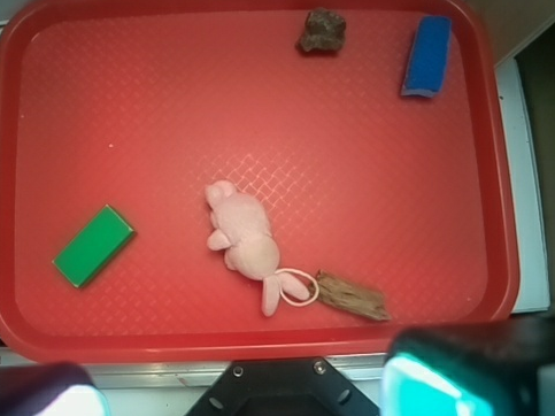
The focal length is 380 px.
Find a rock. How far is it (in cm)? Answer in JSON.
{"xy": [322, 30], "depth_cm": 29.9}
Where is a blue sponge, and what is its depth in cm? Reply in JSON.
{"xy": [428, 56], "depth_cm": 29.6}
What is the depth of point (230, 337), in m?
0.286
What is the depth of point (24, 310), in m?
0.290
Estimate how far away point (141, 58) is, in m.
0.308
